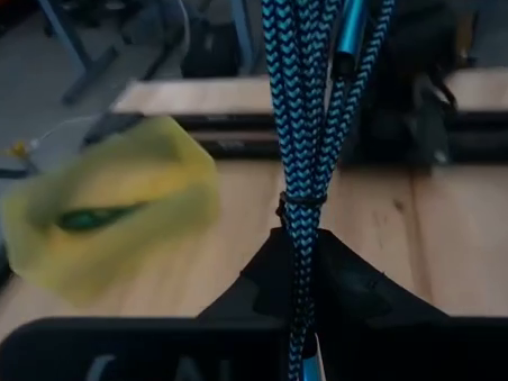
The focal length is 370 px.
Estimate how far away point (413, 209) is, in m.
0.353
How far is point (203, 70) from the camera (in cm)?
218.8
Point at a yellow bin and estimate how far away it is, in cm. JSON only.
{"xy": [148, 169], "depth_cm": 43.6}
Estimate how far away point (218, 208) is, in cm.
39.0
